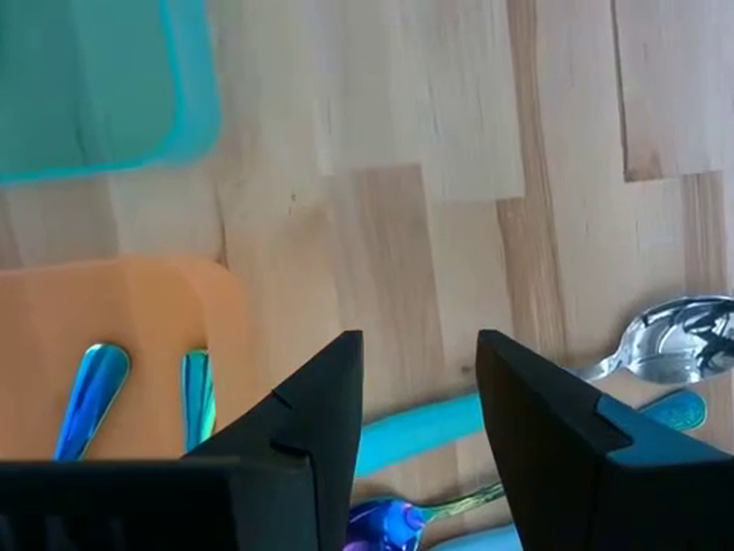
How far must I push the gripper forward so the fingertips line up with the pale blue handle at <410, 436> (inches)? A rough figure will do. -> 3
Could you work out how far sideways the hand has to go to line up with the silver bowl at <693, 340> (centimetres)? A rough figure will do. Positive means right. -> 12
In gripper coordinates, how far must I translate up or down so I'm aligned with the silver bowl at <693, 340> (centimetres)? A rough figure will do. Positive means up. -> -4
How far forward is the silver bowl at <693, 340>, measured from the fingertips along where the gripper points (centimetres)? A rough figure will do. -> 9
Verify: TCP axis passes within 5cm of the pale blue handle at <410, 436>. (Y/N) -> N
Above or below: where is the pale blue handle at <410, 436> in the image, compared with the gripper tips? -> below
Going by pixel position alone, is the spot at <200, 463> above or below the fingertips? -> below
